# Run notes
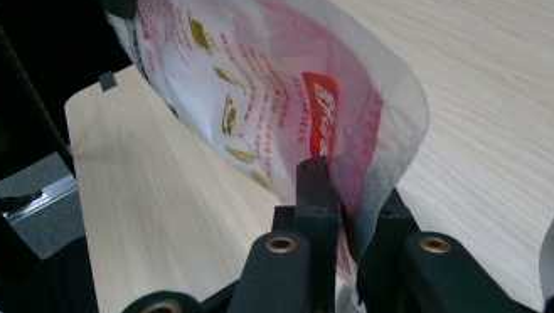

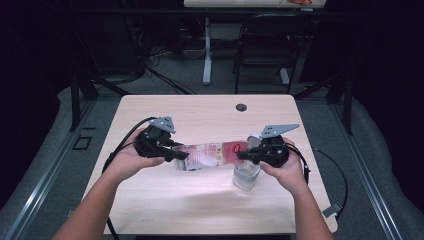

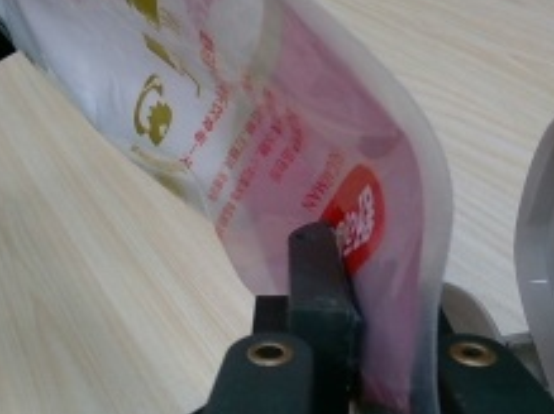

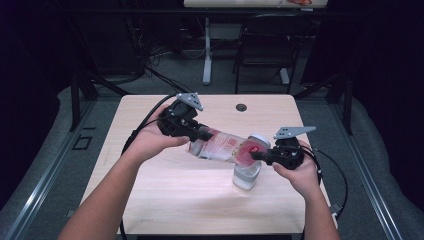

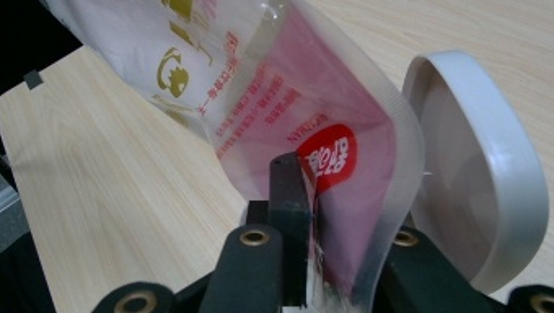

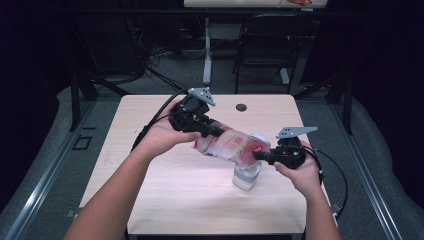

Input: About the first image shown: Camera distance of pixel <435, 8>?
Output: 44.8 cm
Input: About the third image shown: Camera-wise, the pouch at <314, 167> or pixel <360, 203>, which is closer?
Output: pixel <360, 203>
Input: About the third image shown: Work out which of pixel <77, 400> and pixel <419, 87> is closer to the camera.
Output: pixel <77, 400>
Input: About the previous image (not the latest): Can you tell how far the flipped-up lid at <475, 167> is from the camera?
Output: 10.2 cm
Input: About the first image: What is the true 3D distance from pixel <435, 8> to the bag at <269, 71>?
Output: 41.2 cm
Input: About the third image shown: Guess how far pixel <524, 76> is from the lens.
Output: 37.8 cm
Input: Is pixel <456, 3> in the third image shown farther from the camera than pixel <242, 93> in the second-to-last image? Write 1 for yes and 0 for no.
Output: 1
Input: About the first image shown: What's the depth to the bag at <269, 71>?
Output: 12.4 cm
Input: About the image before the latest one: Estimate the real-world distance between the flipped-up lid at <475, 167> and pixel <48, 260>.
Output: 35.4 cm
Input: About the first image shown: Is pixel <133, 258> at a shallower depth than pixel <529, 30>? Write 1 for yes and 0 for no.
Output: 1
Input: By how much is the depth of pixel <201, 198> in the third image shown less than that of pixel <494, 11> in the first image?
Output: 24.0 cm
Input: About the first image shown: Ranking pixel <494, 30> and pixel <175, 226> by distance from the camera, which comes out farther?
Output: pixel <494, 30>
